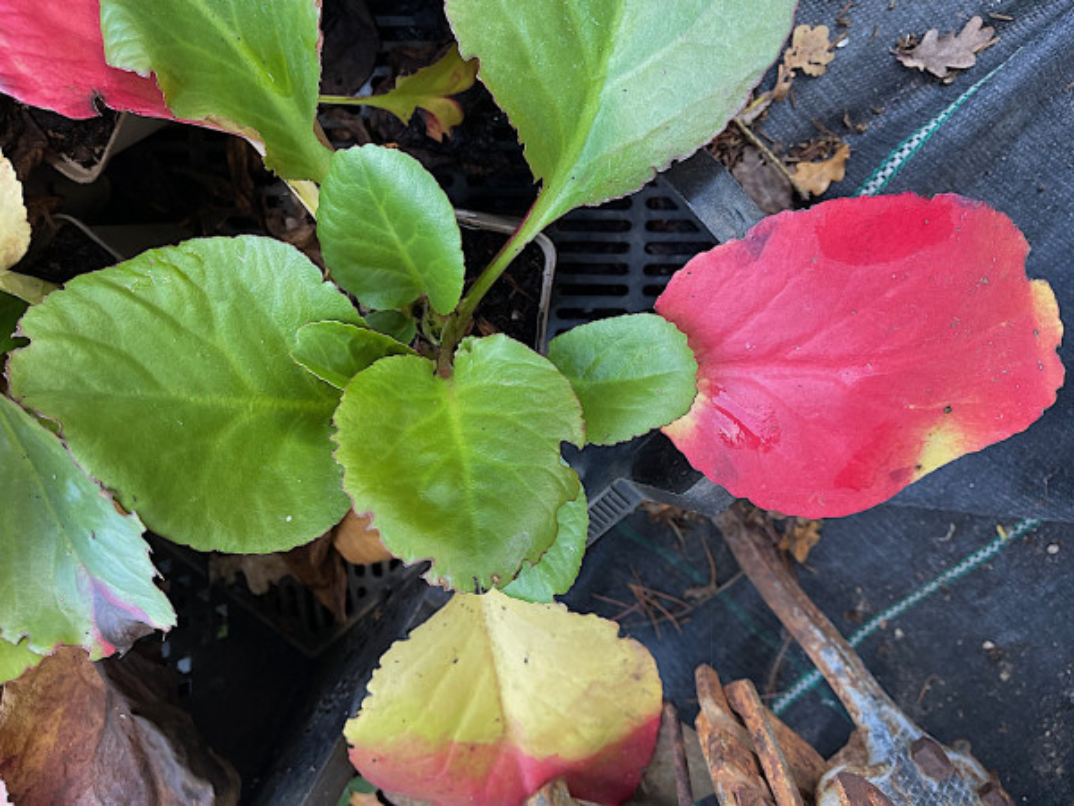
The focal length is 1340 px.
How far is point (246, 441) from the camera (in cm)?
45.9
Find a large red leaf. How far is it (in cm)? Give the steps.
Location: (861, 348)
Edges: (664, 430), (1051, 294)
Apparent size = √((1051 − 664)² + (430 − 294)²) = 410 px
Physical size ≈ 15.0 cm
Depth = focal length × physical size / apparent size = 1340 × 15.0 / 410 = 49.0 cm
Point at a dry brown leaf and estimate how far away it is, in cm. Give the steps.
Location: (947, 49)
Edges: (903, 63), (994, 36)
Apparent size = √((994 − 903)² + (63 − 36)²) = 95 px
Physical size ≈ 4.4 cm
Depth = focal length × physical size / apparent size = 1340 × 4.4 / 95 = 62.1 cm
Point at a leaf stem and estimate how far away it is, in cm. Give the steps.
Location: (487, 283)
Edges: (437, 369), (543, 194)
Apparent size = √((543 − 437)² + (369 − 194)²) = 205 px
Physical size ≈ 7.9 cm
Depth = focal length × physical size / apparent size = 1340 × 7.9 / 205 = 51.6 cm
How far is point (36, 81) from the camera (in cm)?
45.6
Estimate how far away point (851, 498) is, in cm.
49.6
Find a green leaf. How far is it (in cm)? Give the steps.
Location: (196, 391)
Edges: (81, 276), (332, 523)
Apparent size = √((332 − 81)² + (523 − 276)²) = 352 px
Physical size ≈ 11.8 cm
Depth = focal length × physical size / apparent size = 1340 × 11.8 / 352 = 44.9 cm
